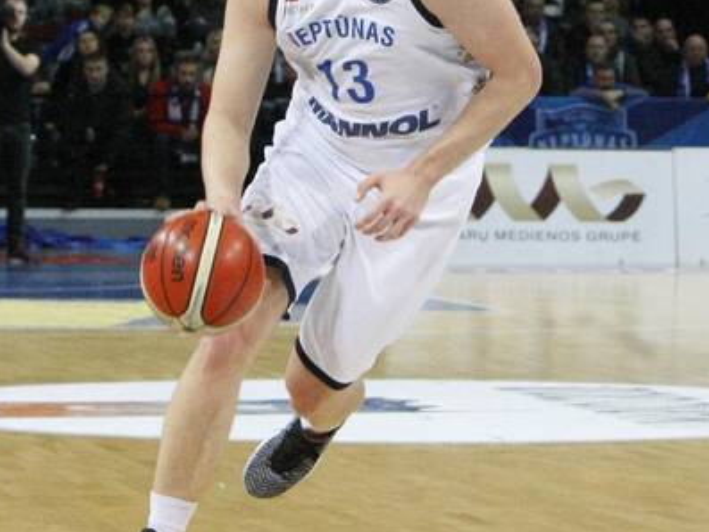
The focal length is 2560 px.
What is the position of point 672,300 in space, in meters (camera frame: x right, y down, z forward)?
(2.09, 0.23, 16.81)

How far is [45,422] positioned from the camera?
996 cm

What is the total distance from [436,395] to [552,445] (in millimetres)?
1712

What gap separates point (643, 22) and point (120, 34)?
4.68 metres

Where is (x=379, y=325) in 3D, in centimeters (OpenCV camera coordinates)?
(6, 15, 638)

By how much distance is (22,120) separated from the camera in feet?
60.1

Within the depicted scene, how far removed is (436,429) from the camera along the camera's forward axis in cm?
982

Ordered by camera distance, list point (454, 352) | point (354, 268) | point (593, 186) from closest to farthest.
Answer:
point (354, 268) → point (454, 352) → point (593, 186)

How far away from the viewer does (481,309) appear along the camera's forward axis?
1582 cm

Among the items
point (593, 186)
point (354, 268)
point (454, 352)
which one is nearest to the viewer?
point (354, 268)

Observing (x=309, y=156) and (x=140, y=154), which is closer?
(x=309, y=156)

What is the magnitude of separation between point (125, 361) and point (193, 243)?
6718 mm

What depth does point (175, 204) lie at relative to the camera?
20870 mm

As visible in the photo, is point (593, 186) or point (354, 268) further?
point (593, 186)

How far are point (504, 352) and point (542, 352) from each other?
21 cm

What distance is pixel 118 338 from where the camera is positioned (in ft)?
45.2

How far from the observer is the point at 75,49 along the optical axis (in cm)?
2017

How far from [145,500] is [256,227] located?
191 cm

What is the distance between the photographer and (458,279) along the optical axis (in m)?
18.5

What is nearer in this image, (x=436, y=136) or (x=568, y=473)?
(x=436, y=136)

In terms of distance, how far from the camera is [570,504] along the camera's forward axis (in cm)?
796

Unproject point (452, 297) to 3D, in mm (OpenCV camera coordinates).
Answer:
(644, 204, 16792)

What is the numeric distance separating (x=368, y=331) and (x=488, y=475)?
230 centimetres
